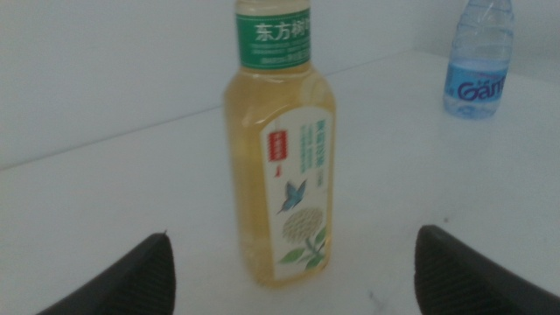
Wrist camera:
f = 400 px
Input: From the wrist camera view, is the bottle at (481,47) on the gripper's left side?
Output: No
Input: How far forward of the tool tip is the bottle at (481,47), along the tool axis in centimeters?
Output: 33.9 cm
Input: In the picture from the camera on the wrist, what's the up/down difference between the bottle at (481,47) and the gripper's direction line in centimeters?
Output: Up: 2.3 cm
